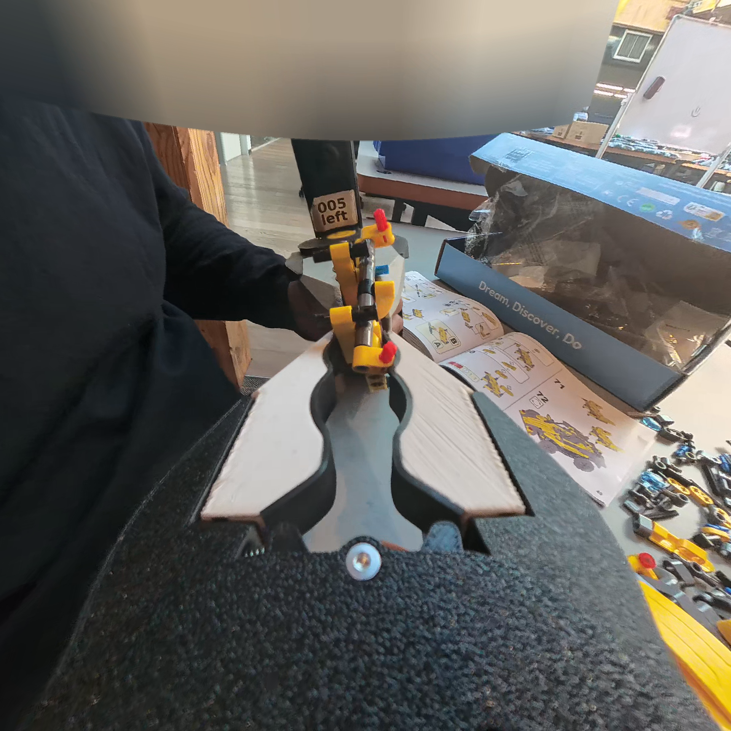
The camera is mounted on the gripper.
What's the depth to point 4,243? 135 mm.
What's the depth to point 474,265? 425 mm.
What's the depth to point 642,349? 317 mm.
